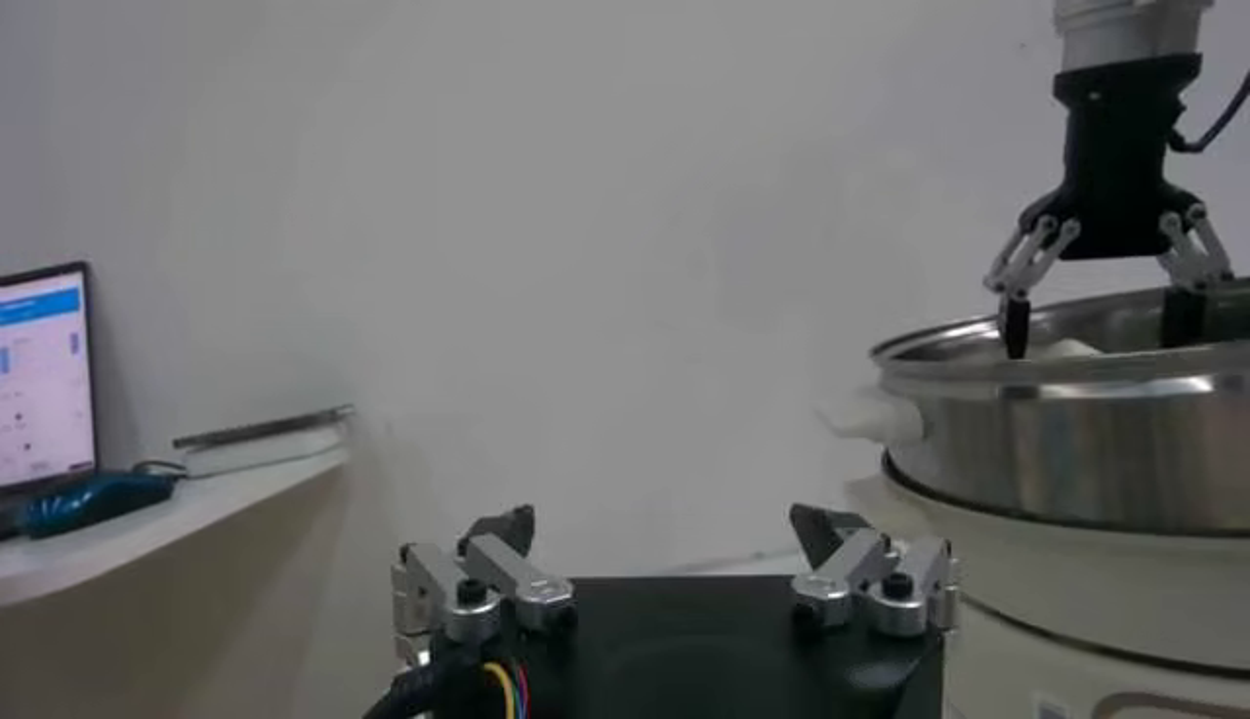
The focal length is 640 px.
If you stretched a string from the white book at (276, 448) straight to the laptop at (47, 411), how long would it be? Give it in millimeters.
262 mm

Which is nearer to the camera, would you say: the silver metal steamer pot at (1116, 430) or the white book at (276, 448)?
the silver metal steamer pot

